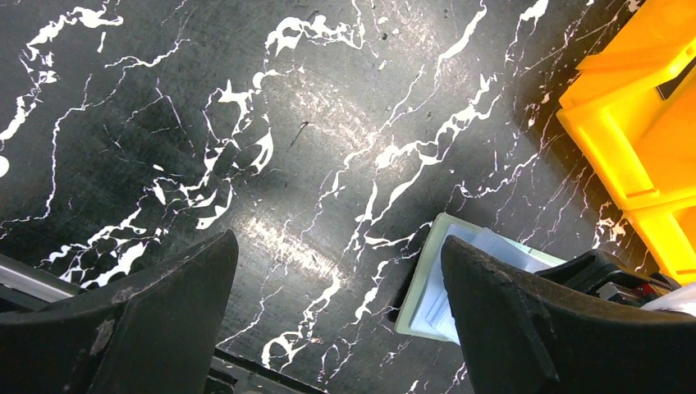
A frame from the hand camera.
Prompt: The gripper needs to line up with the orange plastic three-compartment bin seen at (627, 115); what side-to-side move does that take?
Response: Close to 0.258m to the right.

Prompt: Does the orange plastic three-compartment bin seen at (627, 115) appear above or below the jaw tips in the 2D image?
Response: In the 2D image, the orange plastic three-compartment bin seen at (627, 115) is above the jaw tips.

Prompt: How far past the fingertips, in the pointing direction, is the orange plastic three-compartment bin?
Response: The orange plastic three-compartment bin is 0.177m ahead.

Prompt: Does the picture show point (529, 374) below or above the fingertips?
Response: Point (529, 374) appears below the fingertips in the picture.

